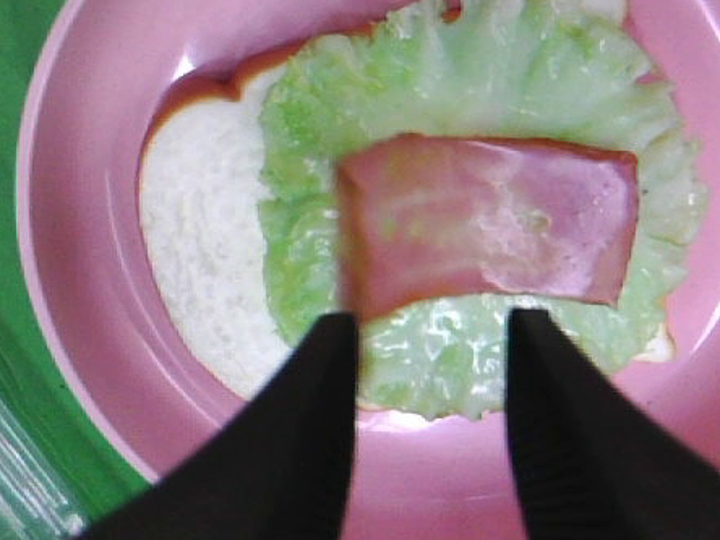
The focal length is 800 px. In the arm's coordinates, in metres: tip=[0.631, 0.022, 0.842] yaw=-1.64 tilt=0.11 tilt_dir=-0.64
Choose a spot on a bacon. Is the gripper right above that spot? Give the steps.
Bacon: at (446, 216)
Going straight down, the gripper lands at: (402, 205)
Gap right in the picture: about 0.011 m
Gap up in the picture: about -0.003 m
Picture right, in the arm's axes = (cos(yaw), sin(yaw)) = (cos(-1.64), sin(-1.64)) = (-0.069, -0.998)
Picture up, in the arm's axes = (-sin(yaw), cos(yaw)) = (0.998, -0.069)
Move = gap right * picture right + gap up * picture up = 0.011 * (-0.069, -0.998) + (-0.003) * (0.998, -0.069) = (-0.004, -0.011) m
Goal = tip + move = (0.631, 0.022) + (-0.004, -0.011) = (0.627, 0.011) m
Length of the move = sqrt((-0.004)^2 + (-0.011)^2) = 0.012 m
Lined up (within 0.02 m)? 0.012 < 0.02, so yes
